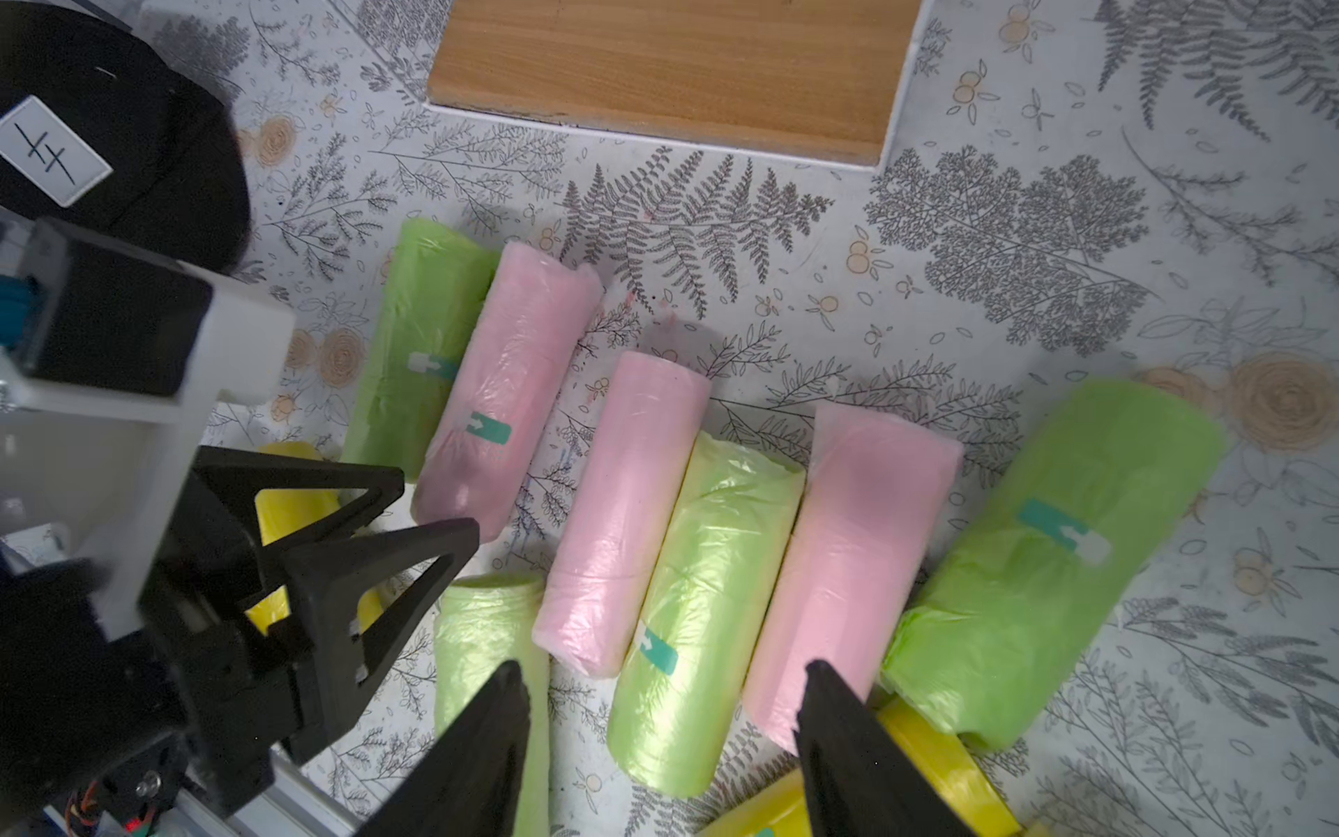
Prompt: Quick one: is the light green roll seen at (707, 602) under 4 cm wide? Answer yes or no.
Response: no

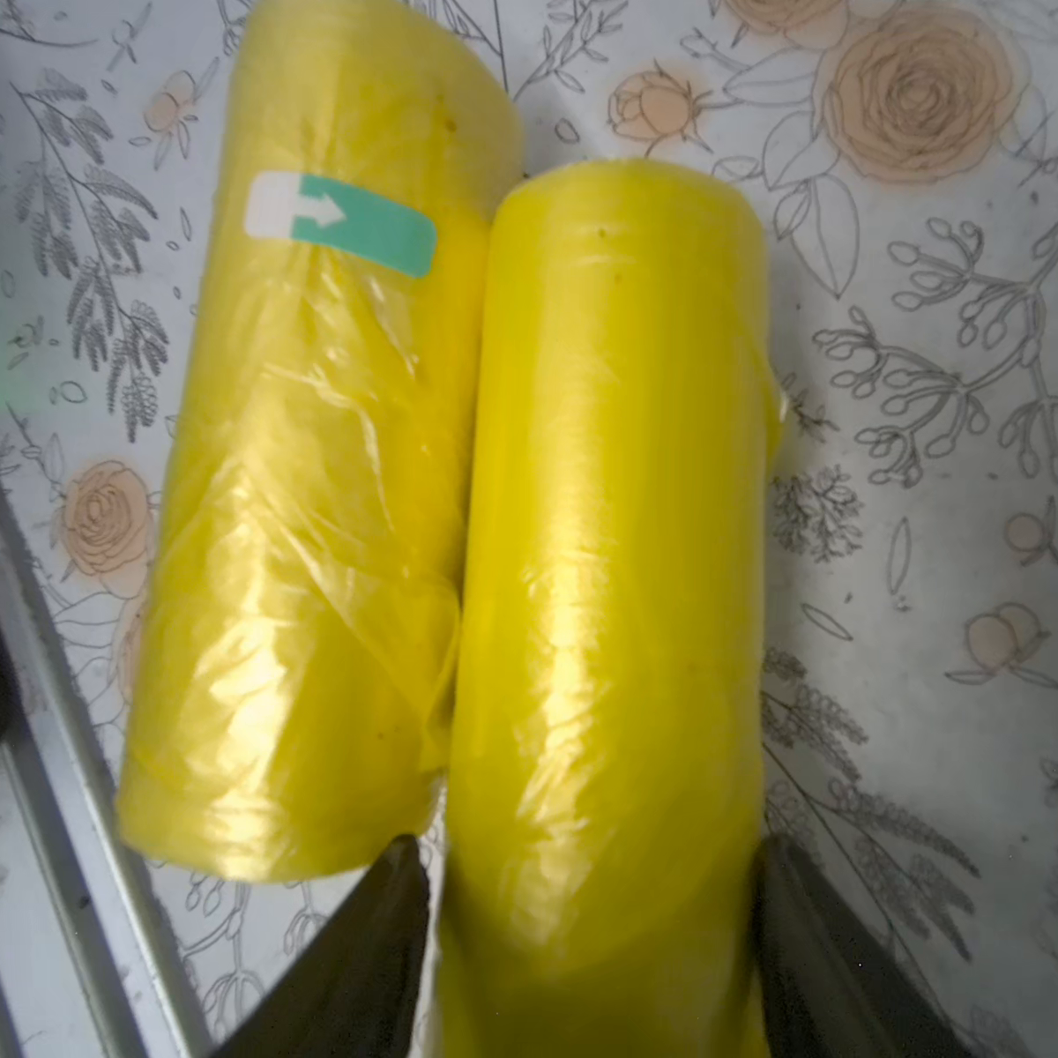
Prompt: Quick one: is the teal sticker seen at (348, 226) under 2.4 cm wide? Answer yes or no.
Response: yes

